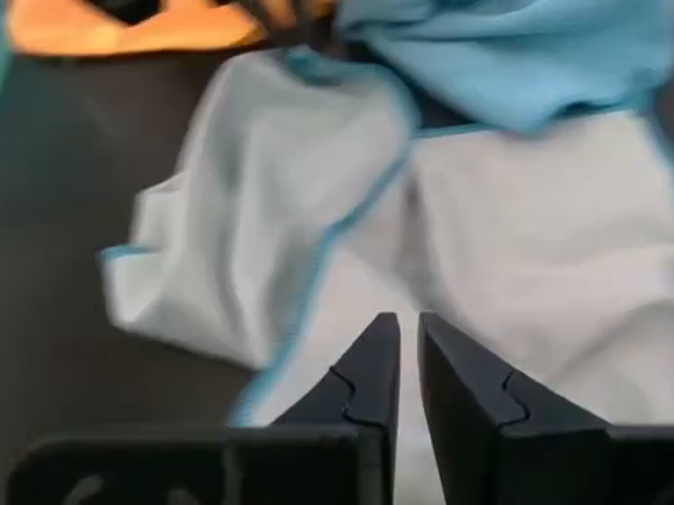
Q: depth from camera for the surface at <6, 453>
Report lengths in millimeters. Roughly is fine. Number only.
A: 224
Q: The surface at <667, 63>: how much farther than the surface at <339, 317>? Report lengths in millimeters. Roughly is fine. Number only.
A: 43
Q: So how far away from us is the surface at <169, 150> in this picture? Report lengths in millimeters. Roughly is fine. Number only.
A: 315
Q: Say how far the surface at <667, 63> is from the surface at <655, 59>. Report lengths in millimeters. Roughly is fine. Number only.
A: 9
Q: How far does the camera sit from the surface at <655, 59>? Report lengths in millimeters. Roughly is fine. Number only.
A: 261
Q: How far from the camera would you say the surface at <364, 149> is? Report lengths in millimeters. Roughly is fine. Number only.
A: 255
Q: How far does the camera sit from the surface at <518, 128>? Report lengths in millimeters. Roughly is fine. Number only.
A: 243
